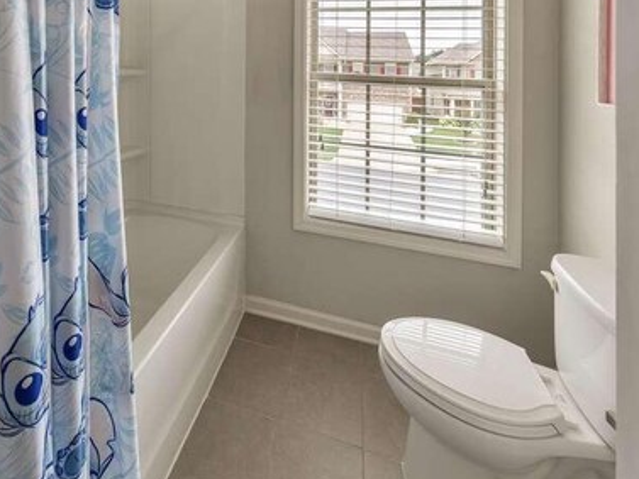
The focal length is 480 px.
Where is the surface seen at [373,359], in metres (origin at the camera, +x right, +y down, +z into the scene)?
(0.24, 0.57, 2.36)

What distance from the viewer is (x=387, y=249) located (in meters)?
2.44

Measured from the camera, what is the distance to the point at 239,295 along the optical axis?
2.57 m

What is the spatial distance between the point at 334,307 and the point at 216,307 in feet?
2.21

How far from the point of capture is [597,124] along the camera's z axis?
70.0 inches

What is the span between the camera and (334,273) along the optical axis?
8.26 ft

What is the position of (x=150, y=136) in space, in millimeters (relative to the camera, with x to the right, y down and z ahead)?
(-976, -592, 2663)

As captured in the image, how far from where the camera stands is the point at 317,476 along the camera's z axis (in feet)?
5.31

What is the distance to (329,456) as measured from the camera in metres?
1.71

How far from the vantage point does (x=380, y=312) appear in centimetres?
247

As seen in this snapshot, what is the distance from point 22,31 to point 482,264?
208 centimetres

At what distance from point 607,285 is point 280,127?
161cm

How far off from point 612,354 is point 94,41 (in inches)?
53.7

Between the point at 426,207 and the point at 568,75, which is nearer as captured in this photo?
the point at 568,75

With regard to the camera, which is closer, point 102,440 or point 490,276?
point 102,440

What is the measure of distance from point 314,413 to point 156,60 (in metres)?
2.02

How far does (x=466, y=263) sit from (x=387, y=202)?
0.46 meters

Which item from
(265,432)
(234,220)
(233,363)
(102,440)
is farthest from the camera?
(234,220)

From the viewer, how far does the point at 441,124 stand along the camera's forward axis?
228 cm

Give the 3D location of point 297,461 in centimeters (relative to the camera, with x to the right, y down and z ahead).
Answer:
(-8, 75, 167)

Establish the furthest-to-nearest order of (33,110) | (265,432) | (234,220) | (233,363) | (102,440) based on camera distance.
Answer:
(234,220), (233,363), (265,432), (102,440), (33,110)

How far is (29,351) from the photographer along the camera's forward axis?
0.60 m
